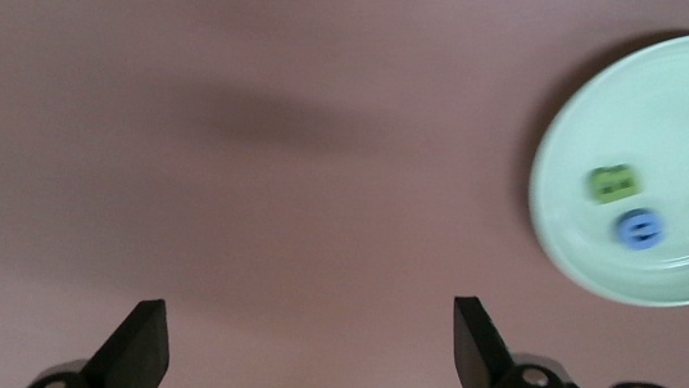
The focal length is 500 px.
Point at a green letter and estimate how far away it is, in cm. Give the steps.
Pixel: (612, 183)
Edge pixels: (589, 188), (637, 177)
Apparent span = √((637 - 589)² + (188 - 177)²) = 49 px
Physical span ≈ 3.4 cm
Distance = focal length · physical span / apparent span = 500 · 3.4 / 49 = 34.7 cm
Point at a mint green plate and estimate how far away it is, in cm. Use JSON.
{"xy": [674, 100], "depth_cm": 33.4}
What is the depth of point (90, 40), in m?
0.350
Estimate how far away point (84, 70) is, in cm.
35.7
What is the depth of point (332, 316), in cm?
41.4
